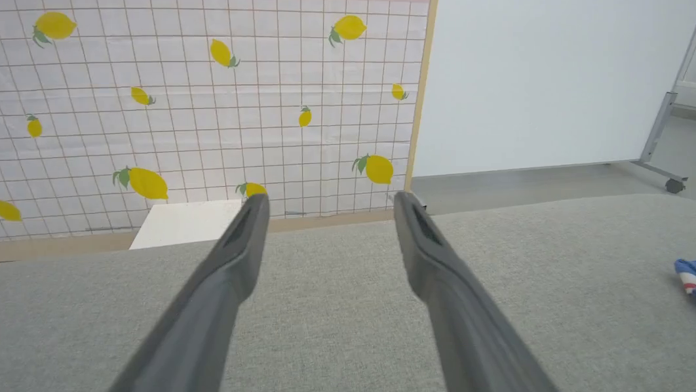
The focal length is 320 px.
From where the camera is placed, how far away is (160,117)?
670 mm

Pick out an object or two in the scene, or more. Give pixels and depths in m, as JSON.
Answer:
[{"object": "lemon-patterned wall panel", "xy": [162, 87], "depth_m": 0.642}, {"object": "white board", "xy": [555, 55], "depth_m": 1.068}]

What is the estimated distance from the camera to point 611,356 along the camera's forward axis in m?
0.23

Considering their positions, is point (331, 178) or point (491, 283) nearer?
point (491, 283)

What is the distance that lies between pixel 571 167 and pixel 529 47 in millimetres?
643

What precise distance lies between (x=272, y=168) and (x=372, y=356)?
649mm

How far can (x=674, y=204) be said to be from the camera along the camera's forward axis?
1.543 ft

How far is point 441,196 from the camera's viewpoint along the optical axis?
4.016ft

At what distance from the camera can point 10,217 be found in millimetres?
680

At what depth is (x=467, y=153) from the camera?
1.16m

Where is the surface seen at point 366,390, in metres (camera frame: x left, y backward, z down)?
(-0.010, -0.194, 0.115)

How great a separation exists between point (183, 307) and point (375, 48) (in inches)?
30.14

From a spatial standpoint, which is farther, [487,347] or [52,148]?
[52,148]

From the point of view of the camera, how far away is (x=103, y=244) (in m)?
0.78

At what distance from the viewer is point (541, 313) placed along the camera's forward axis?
25.8cm

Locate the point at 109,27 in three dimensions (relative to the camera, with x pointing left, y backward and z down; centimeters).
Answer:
(46.8, -56.2, -33.2)

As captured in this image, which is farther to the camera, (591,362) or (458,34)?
(458,34)

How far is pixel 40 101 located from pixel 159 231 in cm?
36.5
